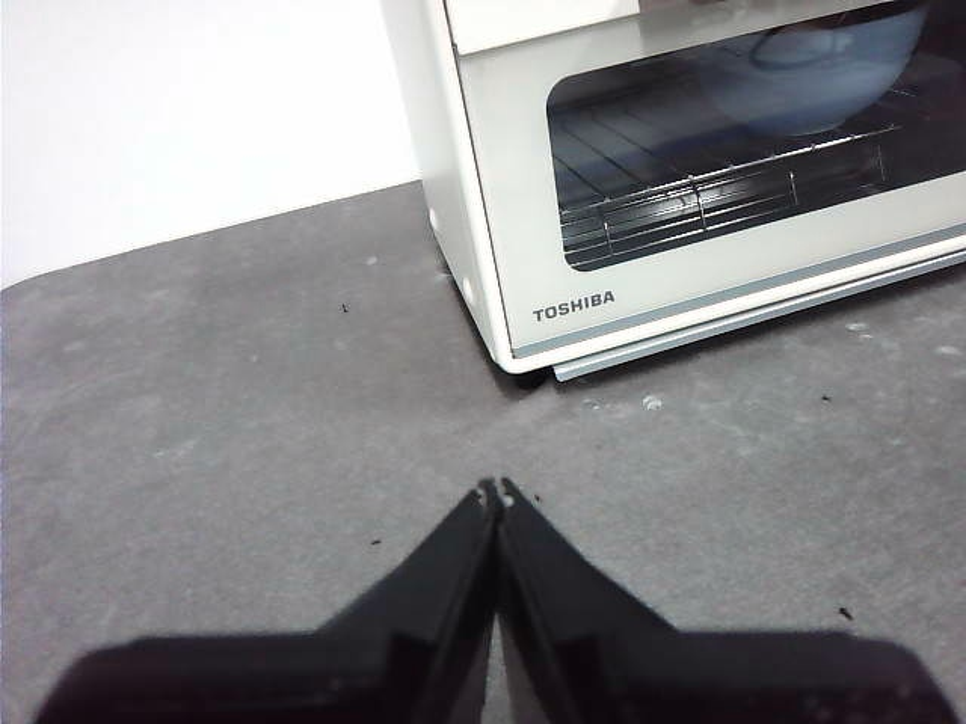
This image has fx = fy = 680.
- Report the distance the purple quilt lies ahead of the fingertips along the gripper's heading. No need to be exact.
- No purple quilt in this image
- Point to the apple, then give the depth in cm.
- Not in frame
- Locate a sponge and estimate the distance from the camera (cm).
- Not found
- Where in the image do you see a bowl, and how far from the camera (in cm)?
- (823, 68), 31 centimetres
